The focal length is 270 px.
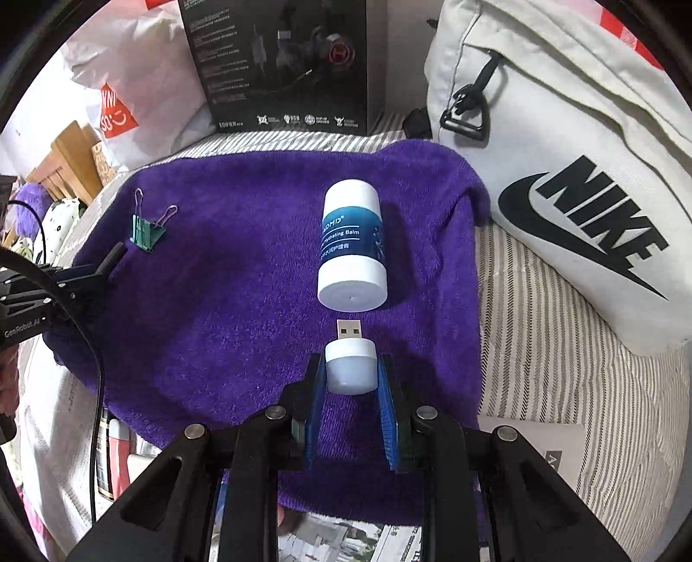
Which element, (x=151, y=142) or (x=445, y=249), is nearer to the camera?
(x=445, y=249)

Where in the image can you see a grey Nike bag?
[562,143]

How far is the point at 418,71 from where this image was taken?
8.89 inches

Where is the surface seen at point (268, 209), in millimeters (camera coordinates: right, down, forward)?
(-65, -66, 194)

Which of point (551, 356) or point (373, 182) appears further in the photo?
point (373, 182)

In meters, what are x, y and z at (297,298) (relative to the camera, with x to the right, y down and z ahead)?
(-0.033, 0.003, 0.157)

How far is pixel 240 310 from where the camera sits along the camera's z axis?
0.155 m

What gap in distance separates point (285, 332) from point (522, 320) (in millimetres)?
150

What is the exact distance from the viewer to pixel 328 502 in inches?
3.80

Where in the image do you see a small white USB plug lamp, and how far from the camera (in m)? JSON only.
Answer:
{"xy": [349, 363], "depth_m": 0.109}

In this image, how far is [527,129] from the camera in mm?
110

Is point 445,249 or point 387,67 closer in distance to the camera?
point 445,249

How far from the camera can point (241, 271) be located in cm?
16.8

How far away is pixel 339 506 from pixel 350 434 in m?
0.038

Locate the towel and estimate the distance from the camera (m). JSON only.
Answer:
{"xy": [225, 311], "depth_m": 0.154}

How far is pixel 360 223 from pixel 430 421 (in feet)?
0.335

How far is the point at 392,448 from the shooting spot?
0.227 ft

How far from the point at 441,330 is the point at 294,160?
15.8 centimetres

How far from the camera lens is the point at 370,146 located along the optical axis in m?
0.245

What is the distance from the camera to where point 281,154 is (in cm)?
18.2
